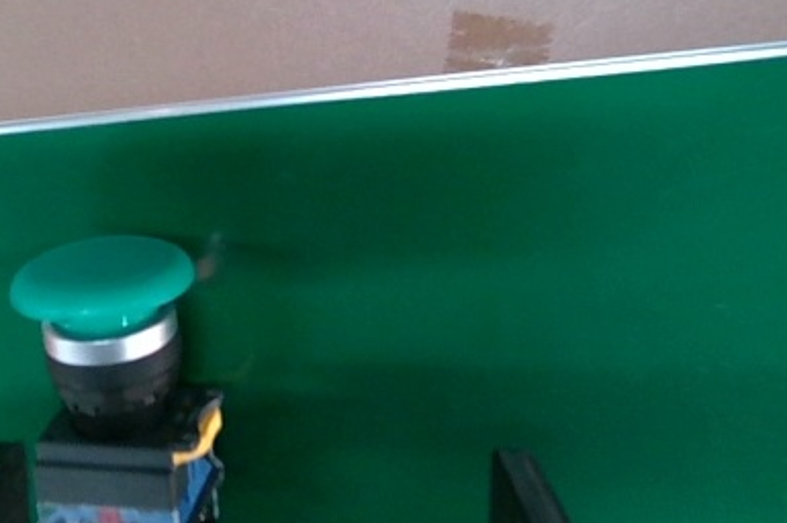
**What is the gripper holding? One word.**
Nothing

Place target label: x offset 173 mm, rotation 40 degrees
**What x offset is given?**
The x offset given is 173 mm.

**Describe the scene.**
A green mushroom-shaped push button with a silver collar and a black base sits on the left, in front of a plain green surface. A light strip runs along the top edge of the green surface, with a brownish surface beyond it. Dark gripper fingers are partly visible along the bottom of the view.

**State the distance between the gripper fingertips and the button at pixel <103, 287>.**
0.052 m

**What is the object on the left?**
It is a green mushroom-shaped push button on a black base.

